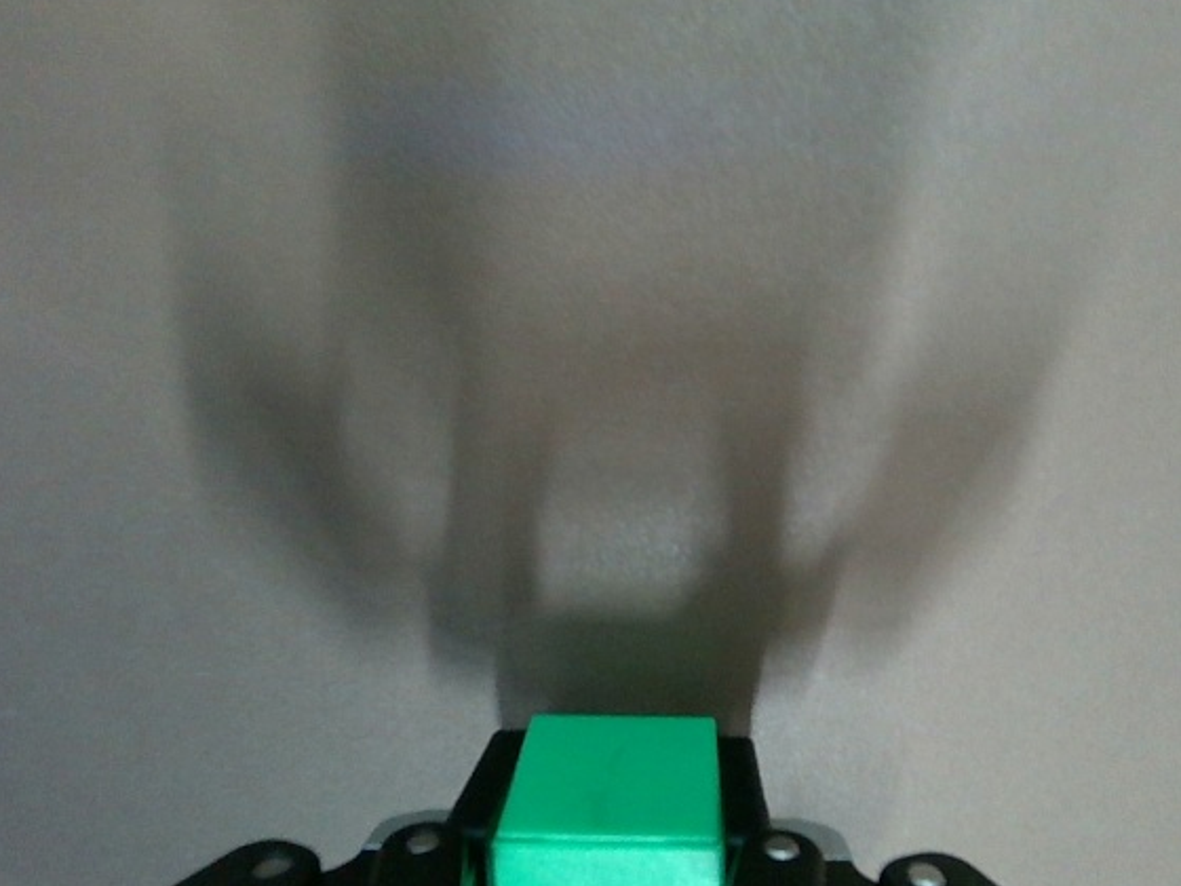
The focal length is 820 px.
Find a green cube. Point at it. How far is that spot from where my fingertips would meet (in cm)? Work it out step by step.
Where the fingertips would meet: pixel (621, 818), depth: about 16.4 cm
Green cube: pixel (614, 859), depth: about 11.3 cm
Forward = object depth - fingertip depth = 11.3 - 16.4 = -5.1 cm
Right of the fingertips: about 0.2 cm
Down from the fingertips: about -1.4 cm
Distance = sqrt(forward^2 + right^2 + down^2) = sqrt((-5.1)^2 + 0.2^2 + (-1.4)^2) = 5.3 cm
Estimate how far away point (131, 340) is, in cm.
13.5
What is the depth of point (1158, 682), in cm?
15.3
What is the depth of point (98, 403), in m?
0.140
